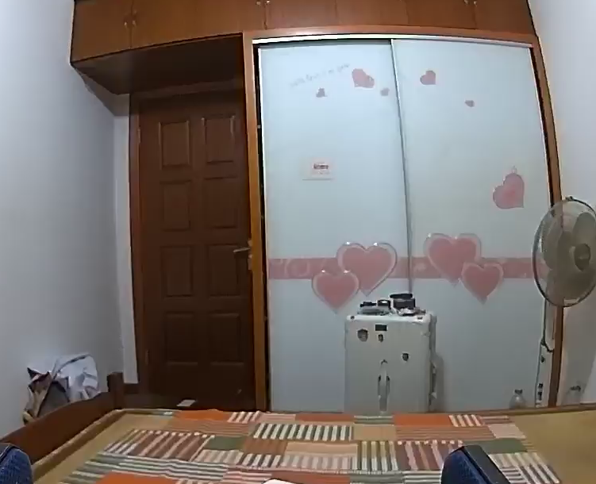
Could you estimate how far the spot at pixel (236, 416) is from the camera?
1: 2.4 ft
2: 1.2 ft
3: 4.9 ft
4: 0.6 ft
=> 3
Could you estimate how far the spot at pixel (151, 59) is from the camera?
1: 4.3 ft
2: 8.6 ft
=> 2
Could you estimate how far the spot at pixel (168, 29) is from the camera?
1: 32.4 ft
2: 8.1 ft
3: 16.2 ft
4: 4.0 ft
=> 2
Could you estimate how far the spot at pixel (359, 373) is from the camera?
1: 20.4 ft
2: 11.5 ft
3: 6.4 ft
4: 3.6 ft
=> 3
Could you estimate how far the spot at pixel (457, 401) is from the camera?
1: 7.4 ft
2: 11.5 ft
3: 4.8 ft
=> 1
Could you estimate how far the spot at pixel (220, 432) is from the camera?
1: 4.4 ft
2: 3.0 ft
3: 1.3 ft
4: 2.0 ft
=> 1
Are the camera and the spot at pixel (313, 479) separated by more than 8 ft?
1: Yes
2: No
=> 2
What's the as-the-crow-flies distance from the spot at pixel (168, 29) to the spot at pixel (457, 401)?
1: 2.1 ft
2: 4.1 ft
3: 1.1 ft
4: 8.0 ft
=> 4
